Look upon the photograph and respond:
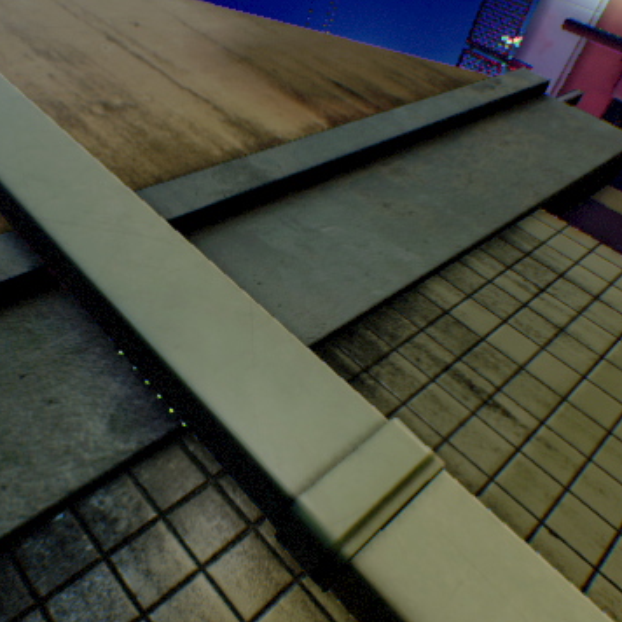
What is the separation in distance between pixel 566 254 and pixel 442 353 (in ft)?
2.89

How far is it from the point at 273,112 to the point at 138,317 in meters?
1.71

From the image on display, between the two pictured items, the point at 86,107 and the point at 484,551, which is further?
the point at 86,107

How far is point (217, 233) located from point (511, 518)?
1.17 meters

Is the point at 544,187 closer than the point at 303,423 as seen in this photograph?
No

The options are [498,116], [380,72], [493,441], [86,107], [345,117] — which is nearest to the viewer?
[493,441]

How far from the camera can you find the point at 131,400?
51.3 inches

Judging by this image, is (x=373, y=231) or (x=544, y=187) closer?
(x=373, y=231)

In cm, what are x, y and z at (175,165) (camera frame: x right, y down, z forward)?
(-53, -57, 213)

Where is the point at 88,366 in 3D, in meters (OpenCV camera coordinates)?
(-0.56, 0.14, 1.34)

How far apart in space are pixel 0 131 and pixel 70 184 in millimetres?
344

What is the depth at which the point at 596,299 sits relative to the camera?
2.10m

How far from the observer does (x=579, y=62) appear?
1360 cm

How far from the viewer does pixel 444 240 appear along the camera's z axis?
2095 mm

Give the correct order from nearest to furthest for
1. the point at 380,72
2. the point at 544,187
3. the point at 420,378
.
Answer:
1. the point at 420,378
2. the point at 544,187
3. the point at 380,72

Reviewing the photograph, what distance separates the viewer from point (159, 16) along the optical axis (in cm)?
321

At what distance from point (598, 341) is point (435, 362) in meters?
0.62

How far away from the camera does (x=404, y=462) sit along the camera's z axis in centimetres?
110

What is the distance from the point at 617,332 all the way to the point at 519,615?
131cm

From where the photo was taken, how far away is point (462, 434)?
4.98ft

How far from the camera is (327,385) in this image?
47.2 inches

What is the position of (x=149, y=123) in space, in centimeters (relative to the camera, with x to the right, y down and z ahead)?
(-69, -80, 232)

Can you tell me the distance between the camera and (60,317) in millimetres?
1430
